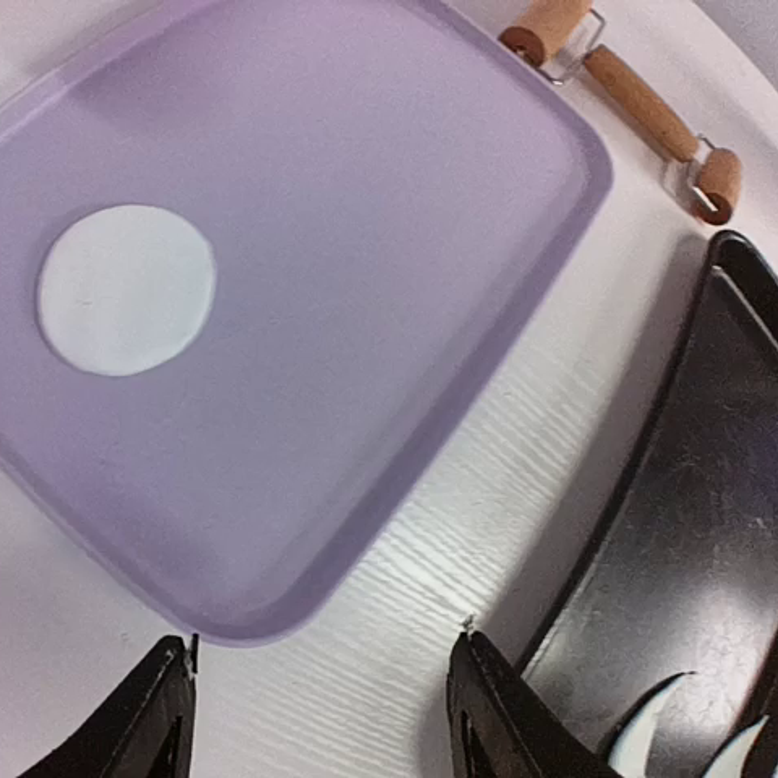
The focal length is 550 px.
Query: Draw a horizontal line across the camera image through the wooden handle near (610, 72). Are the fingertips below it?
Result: yep
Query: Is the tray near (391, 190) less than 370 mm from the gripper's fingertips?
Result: yep
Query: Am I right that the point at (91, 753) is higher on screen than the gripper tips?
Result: nope
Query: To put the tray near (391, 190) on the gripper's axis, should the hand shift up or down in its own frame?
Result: up
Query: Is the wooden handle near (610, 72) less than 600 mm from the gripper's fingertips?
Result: yep
